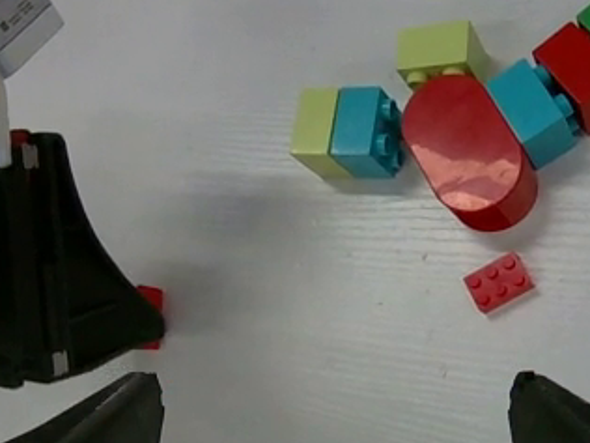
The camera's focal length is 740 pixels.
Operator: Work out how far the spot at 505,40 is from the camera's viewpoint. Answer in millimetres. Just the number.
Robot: 333
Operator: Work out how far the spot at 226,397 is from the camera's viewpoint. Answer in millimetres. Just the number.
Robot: 351
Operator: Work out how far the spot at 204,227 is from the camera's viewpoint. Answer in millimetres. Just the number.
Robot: 384
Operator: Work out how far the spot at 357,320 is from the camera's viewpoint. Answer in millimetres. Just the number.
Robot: 330
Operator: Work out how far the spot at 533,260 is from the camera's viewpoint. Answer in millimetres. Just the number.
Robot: 300
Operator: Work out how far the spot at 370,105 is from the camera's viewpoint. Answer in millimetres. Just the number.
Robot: 321
